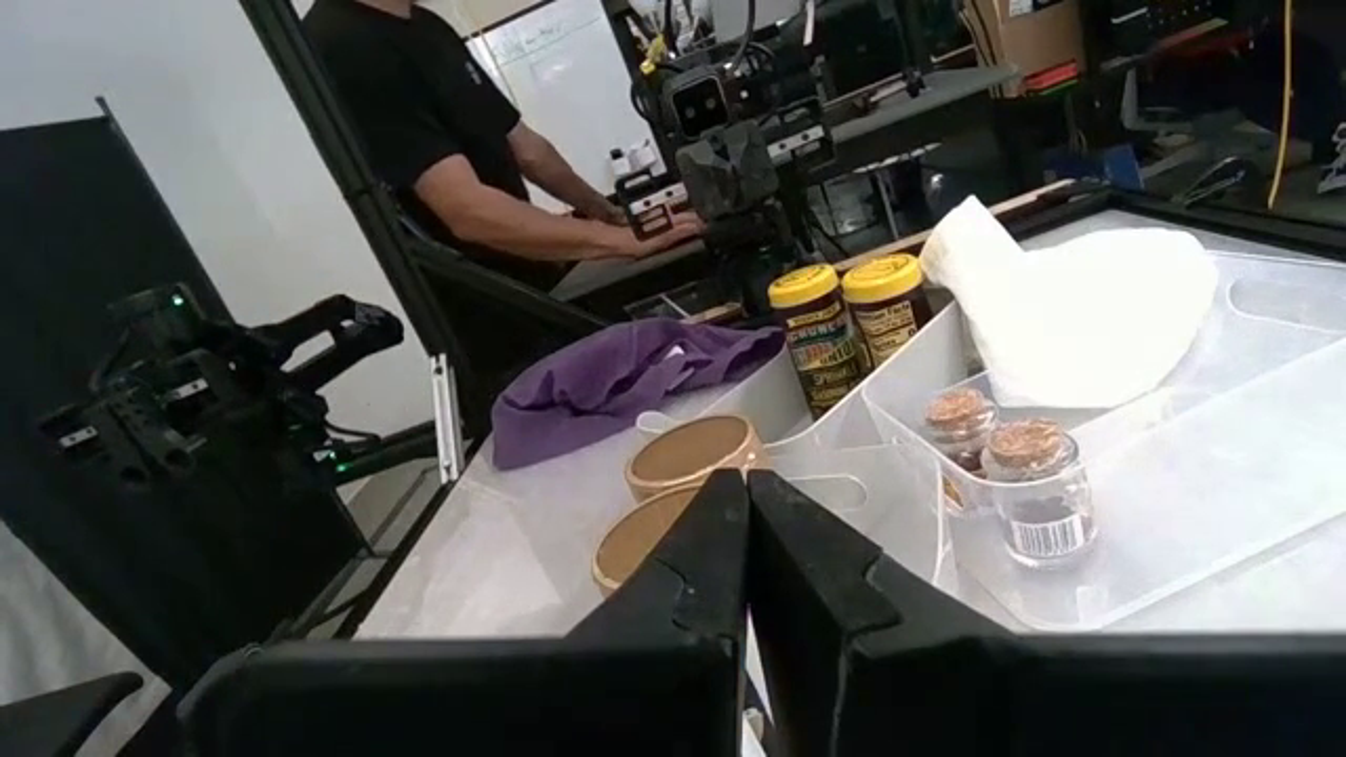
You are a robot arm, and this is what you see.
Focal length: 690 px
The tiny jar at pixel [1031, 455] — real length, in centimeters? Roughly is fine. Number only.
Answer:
7
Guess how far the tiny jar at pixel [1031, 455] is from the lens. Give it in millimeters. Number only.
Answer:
289
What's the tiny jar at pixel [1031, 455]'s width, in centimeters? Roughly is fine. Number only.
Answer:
4
